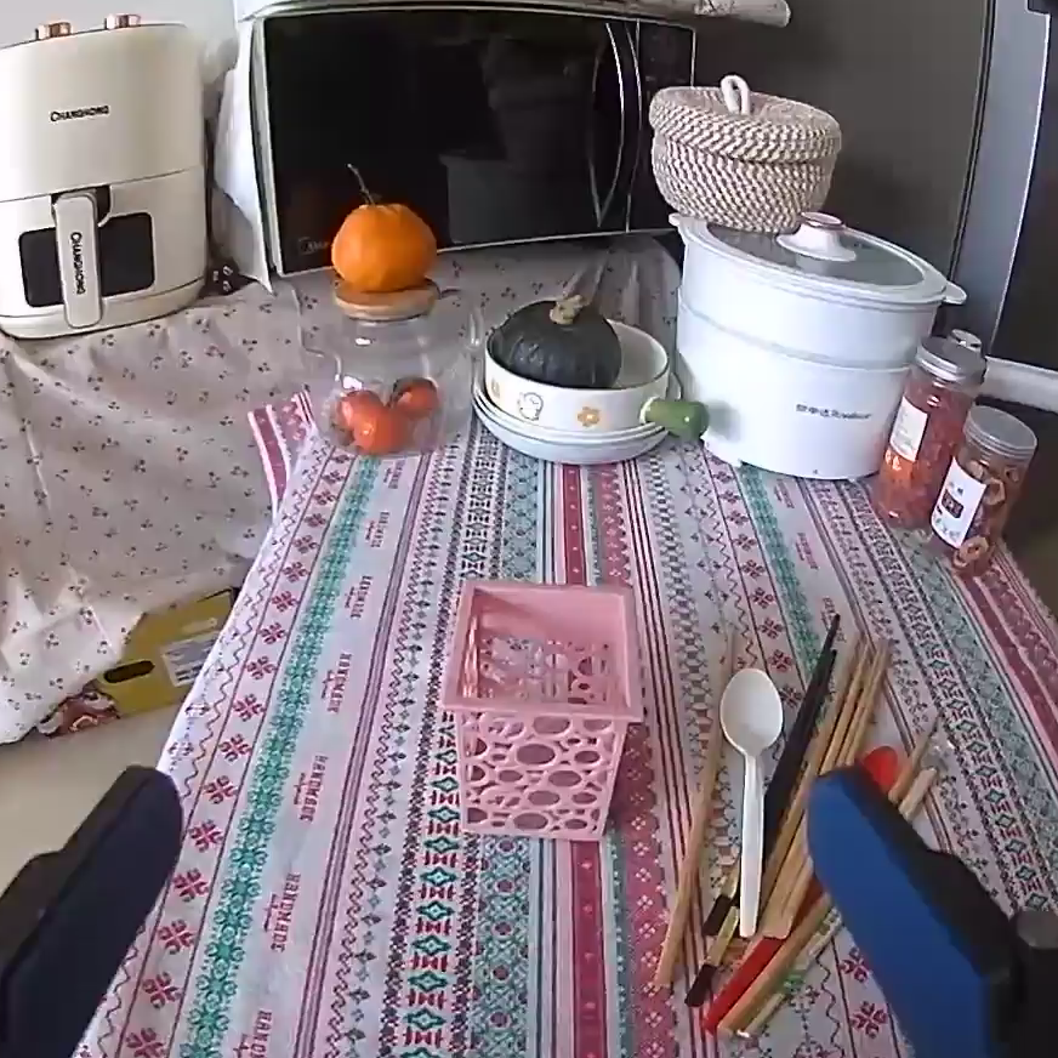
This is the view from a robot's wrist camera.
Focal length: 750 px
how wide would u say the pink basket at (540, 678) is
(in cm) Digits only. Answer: 7.4
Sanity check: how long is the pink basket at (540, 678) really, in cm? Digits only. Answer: 11.8
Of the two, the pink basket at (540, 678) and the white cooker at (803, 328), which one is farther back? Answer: white cooker
